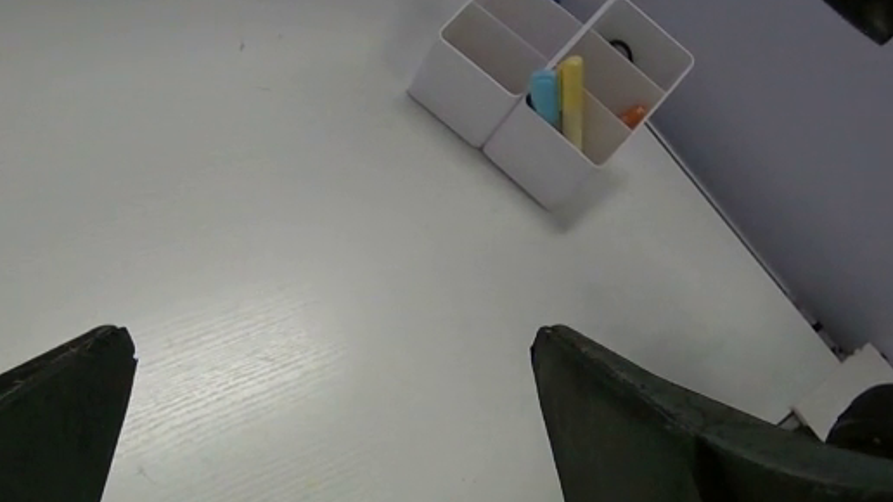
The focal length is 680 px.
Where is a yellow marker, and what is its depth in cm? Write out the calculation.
Location: (570, 71)
Endpoints: (571, 57), (571, 142)
Size in the image = 142 - 57 = 85 px
Physical size ~ 7.4 cm
Depth = focal length * physical size / size in the image = 680 * 7.4 / 85 = 59.2 cm
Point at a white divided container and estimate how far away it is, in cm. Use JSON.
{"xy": [509, 30], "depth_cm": 60.6}
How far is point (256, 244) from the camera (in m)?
0.49
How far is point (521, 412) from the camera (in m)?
0.50
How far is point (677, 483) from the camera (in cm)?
8.5
